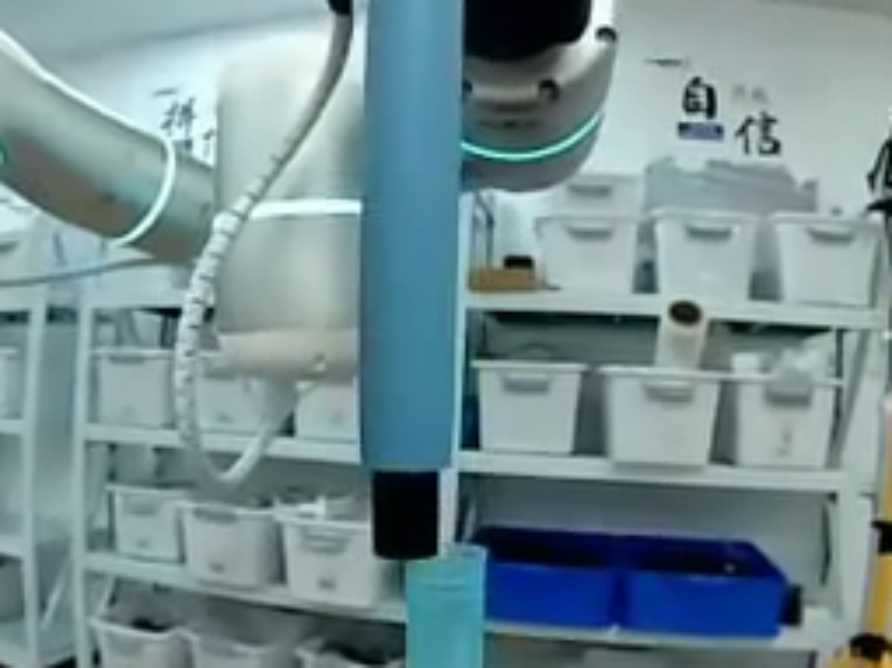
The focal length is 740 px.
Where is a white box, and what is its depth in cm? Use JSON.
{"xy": [526, 400], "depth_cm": 188.6}
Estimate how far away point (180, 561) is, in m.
2.159
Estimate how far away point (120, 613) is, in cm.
232.1
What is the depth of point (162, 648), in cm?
204.4
